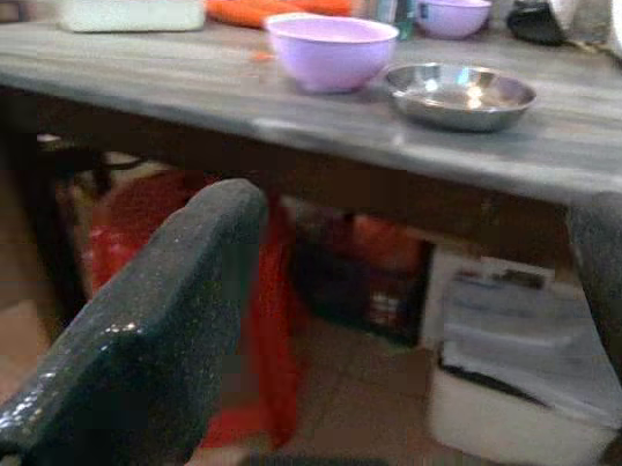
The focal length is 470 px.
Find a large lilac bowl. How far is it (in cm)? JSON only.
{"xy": [333, 50], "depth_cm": 44.6}
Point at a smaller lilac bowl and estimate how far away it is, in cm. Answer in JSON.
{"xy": [451, 15], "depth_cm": 77.8}
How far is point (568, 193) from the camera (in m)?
0.346
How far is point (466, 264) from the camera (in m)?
0.936
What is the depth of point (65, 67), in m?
0.516
